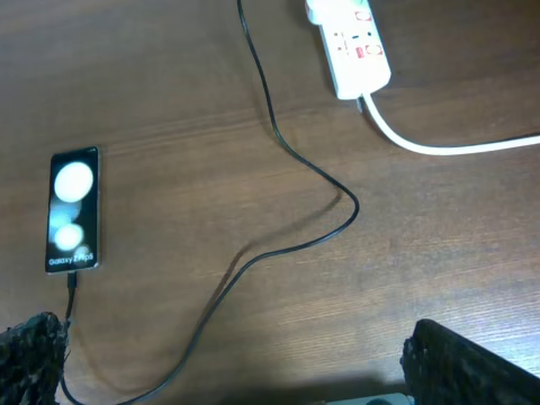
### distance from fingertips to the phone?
423 mm

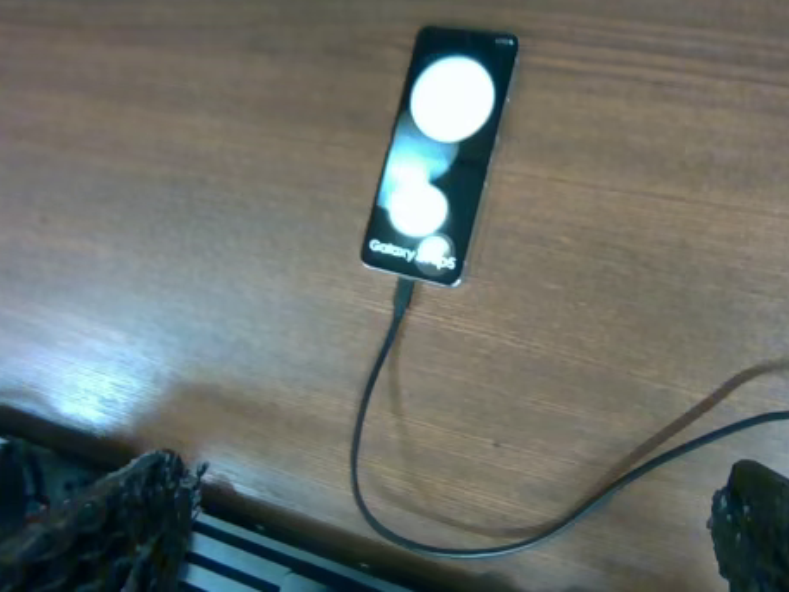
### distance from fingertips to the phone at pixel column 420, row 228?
272 mm

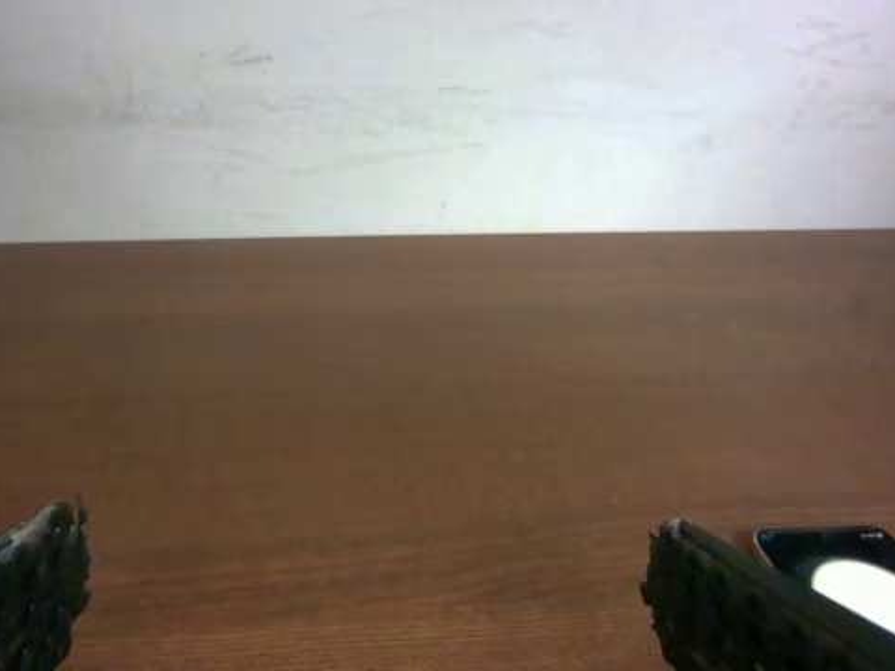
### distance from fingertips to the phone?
311 mm

